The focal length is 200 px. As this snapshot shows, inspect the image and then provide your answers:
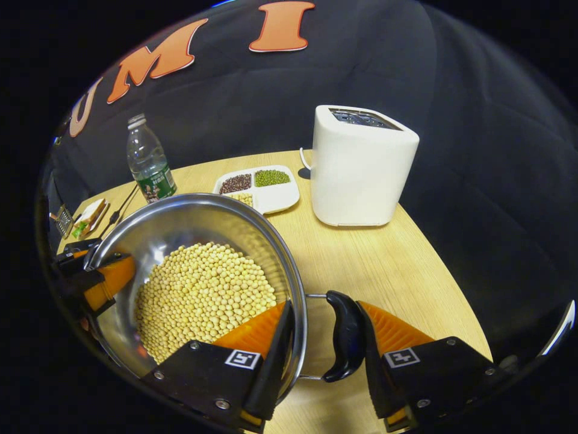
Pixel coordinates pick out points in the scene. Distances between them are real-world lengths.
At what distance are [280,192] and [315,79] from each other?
0.42 m

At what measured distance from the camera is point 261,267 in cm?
20.1

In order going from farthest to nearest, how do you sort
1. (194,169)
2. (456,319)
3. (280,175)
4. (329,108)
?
(194,169) → (280,175) → (329,108) → (456,319)

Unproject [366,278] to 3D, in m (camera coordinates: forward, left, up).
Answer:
(0.201, -0.088, -0.082)

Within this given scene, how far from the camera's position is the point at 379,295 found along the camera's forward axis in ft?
0.59

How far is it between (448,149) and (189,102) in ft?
2.69

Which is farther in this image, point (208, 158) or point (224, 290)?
point (208, 158)

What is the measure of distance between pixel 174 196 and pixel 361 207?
0.24 metres

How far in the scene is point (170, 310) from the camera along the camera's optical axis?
0.16 metres

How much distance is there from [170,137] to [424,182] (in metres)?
0.88

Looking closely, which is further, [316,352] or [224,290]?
[224,290]

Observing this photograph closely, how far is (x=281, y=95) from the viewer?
1.486 ft

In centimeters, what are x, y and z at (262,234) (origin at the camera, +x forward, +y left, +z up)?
(16.8, 2.3, -1.7)

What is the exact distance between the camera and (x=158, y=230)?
21.2 centimetres

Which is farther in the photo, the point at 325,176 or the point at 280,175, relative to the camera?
the point at 280,175

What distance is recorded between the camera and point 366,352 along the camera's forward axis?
2.57 inches

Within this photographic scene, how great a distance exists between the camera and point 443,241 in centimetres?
52.7

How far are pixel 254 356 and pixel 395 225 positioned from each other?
28.0cm

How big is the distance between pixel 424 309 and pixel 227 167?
0.51 meters

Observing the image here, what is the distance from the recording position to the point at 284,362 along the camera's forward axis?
74mm

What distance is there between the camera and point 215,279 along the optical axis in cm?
19.0

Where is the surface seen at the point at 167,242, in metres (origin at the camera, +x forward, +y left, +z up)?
(0.219, 0.165, -0.036)

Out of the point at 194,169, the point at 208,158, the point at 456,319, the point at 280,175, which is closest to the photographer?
the point at 456,319
